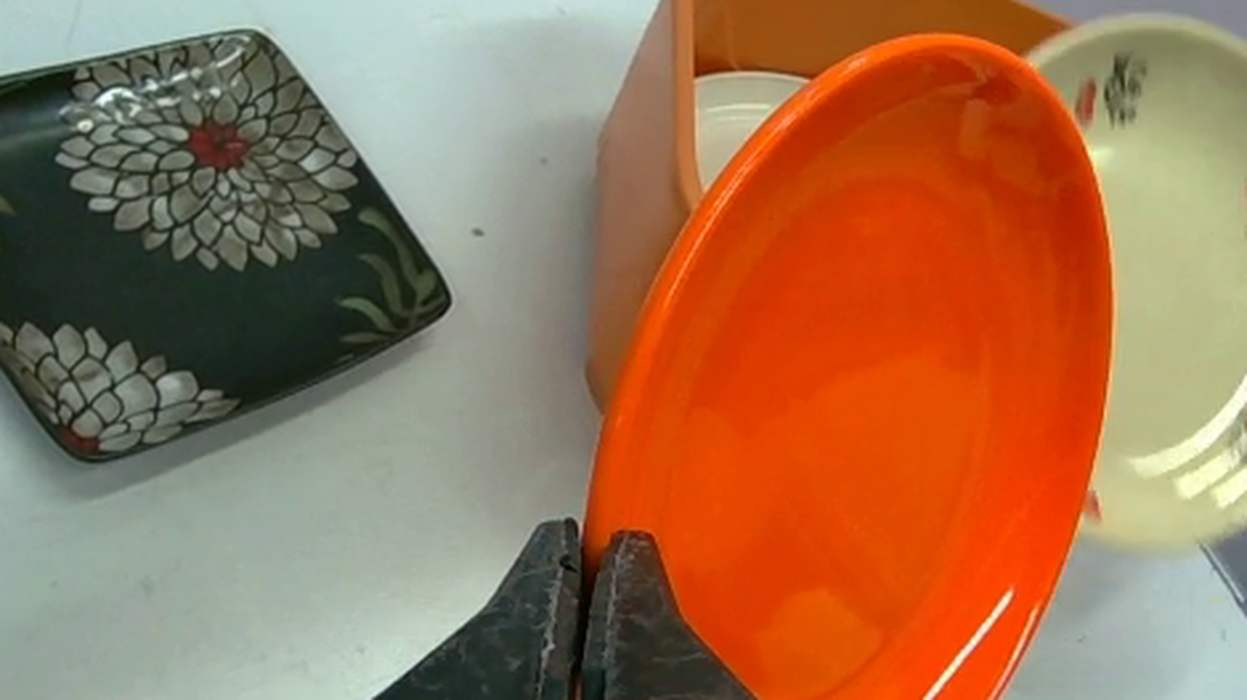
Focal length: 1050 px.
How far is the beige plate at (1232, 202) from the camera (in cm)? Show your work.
Actual size ≈ 14.8 cm
Edges: (1183, 20), (1240, 529)
Apparent size = √((1240 - 1183)² + (529 - 20)²) = 512 px
Distance = focal length × actual size / apparent size = 1050 × 14.8 / 512 = 30.4 cm
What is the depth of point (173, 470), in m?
0.445
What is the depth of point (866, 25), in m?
0.595
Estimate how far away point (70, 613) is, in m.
0.404
